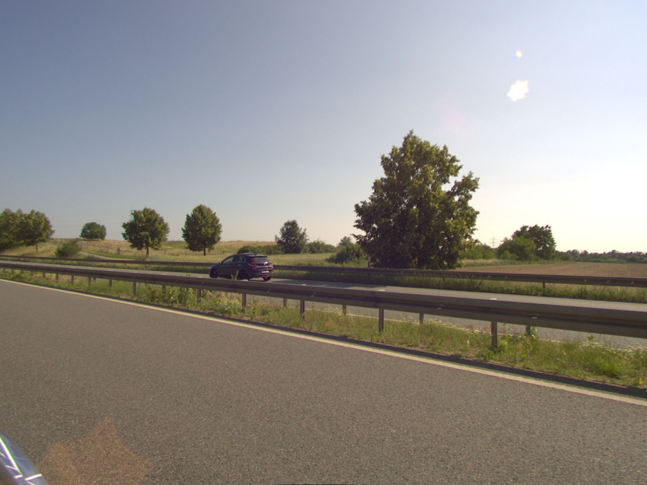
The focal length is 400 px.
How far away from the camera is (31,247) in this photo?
229 feet

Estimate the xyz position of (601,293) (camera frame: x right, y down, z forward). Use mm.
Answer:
(9544, 1709, 13910)

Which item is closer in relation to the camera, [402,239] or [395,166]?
[402,239]

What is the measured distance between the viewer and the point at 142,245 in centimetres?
5825

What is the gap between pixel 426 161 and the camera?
2177 centimetres

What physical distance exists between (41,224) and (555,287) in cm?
7932

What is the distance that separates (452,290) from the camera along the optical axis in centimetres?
1695

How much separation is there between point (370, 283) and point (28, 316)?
13873 millimetres

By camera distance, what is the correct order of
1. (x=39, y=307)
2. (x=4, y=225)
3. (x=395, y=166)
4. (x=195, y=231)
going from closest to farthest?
(x=39, y=307) → (x=395, y=166) → (x=195, y=231) → (x=4, y=225)

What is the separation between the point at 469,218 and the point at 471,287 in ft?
22.1

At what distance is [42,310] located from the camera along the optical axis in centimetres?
1025

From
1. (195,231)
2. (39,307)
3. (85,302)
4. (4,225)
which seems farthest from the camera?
(4,225)

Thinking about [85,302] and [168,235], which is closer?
[85,302]

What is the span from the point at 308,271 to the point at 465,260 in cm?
858

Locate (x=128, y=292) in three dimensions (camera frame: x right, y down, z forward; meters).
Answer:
(-7.09, 1.75, 14.66)

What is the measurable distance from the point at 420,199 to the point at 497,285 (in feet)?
26.5

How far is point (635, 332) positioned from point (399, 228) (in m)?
17.8

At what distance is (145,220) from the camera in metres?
58.9

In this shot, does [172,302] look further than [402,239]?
No

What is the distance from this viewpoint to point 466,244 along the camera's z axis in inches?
877

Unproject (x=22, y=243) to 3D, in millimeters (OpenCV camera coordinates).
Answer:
(-52000, 171, 69517)

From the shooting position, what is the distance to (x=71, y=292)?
1473 cm

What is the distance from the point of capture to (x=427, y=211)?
2102cm
